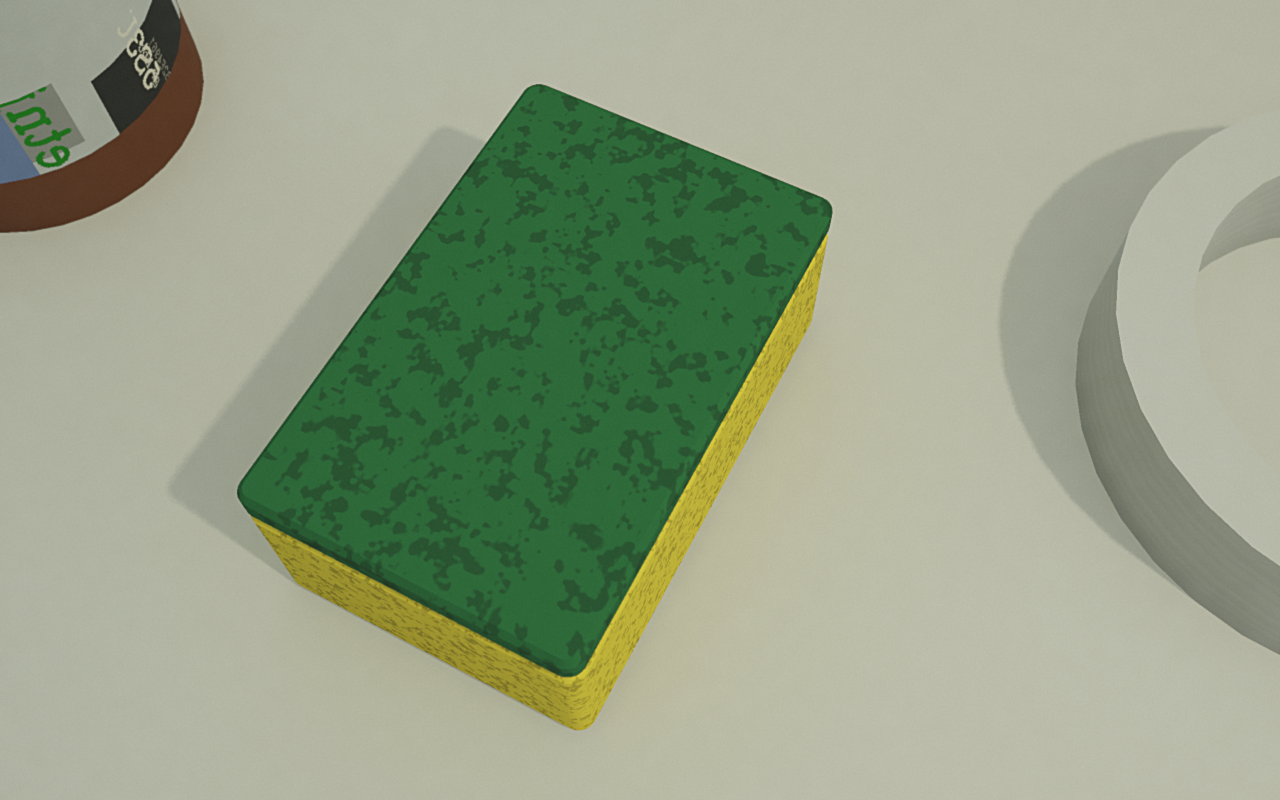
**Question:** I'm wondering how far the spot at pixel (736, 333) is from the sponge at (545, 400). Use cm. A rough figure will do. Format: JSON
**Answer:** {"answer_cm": 3}

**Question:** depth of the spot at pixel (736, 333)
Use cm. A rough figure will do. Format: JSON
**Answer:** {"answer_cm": 20}

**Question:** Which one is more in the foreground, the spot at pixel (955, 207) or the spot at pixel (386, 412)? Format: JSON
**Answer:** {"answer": "spot at pixel (386, 412)"}

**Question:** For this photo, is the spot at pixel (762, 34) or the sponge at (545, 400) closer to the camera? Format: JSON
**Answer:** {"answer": "sponge at (545, 400)"}

